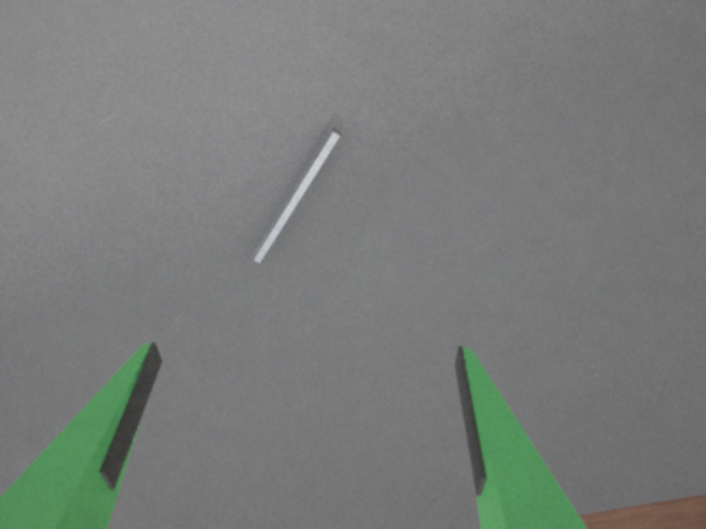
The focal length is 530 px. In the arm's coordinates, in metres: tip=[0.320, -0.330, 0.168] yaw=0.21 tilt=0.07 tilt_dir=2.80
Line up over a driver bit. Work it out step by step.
Driver bit: pixel (298, 193)
Spot straight below the gripper: (342, 170)
Offset right in the picture ≈ -0.018 m
Offset up in the picture ≈ -0.009 m
Picture right, in the arm's axes = (cos(yaw), sin(yaw)) = (cos(0.21), sin(0.21)) = (0.978, 0.208)
Picture up, in the arm's axes = (-sin(yaw), cos(yaw)) = (-0.208, 0.978)
Move = offset right × picture right + offset up × picture up = -0.018 × (0.978, 0.208) + (-0.009) × (-0.208, 0.978) = (-0.016, -0.013) m
Goal = tip + move = (0.320, -0.330) + (-0.016, -0.013) = (0.304, -0.343) m
Length of the move = √((-0.016)² + (-0.013)²) = 0.021 m
Lined up before moving (within 0.02 m)? 0.021 ≥ 0.02, so no
